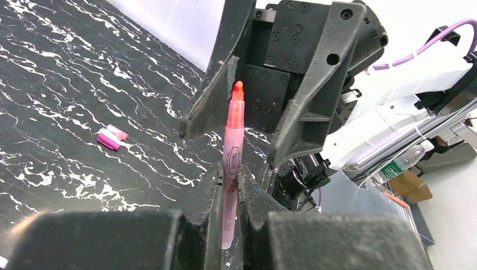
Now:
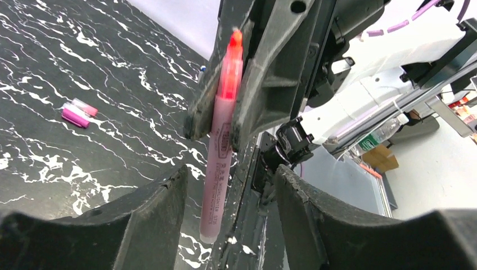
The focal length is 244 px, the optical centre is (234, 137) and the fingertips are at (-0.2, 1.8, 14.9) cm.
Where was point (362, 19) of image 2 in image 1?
[363, 58]
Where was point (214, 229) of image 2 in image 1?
[228, 236]
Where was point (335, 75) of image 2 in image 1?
[343, 105]
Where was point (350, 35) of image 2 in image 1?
[353, 71]
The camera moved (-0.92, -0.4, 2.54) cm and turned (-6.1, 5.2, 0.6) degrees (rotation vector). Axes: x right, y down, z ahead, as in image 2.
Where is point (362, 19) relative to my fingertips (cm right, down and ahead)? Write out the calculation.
In image 1: (363, 58)
Lens distortion: small
With the camera's turn undone = (363, 58) rotated by (6.1, -5.2, -0.6) degrees = (339, 31)
Disparity in x = 339 - 362 = -23 px
Pixels from centre = 339 - 234 = 105 px
Depth = (focal length * move right - pixels from centre * move ahead) / disparity = (244 * (-0.92) - 105 * 2.54) / (-23) = (-224.48 - 266.7) / (-23) = -491.18 / (-23) = 21.4 cm
Right of the camera: about 11.5 cm
Down from the camera: about -10.4 cm
Offset = (right, down, depth) - fingertips = (11.5, -10.4, 21.4) - (-0.2, 1.8, 14.9) = (11.7, -12.2, 6.5) cm
If I closed now, would that point be between the fingertips? no
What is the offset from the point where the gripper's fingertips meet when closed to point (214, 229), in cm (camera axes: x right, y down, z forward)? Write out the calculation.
In image 1: (228, 236)
Lens distortion: small
With the camera's turn undone = (228, 236) rotated by (6.1, -5.2, -0.6) degrees = (207, 208)
Disparity in y = 208 - 229 = -21 px
Pixels from centre = 208 - 137 = 71 px
Depth = (focal length * move down - pixels from centre * move ahead) / disparity = (244 * (-0.4) - 71 * 2.54) / (-21) = (-97.6 - 180.34) / (-21) = -277.94 / (-21) = 13.2 cm
Right of the camera = (x - centre x) * depth / focal length = (214 - 234) * 13.2 / 244 = -1.1 cm
Down from the camera = (y - centre y) * depth / focal length = (229 - 137) * 13.2 / 244 = 5.0 cm
Offset = (right, down, depth) - fingertips = (-1.1, 5.0, 13.2) - (-0.2, 1.8, 14.9) = (-0.9, 3.2, -1.7) cm
If I closed now, would that point be between the fingertips? maybe
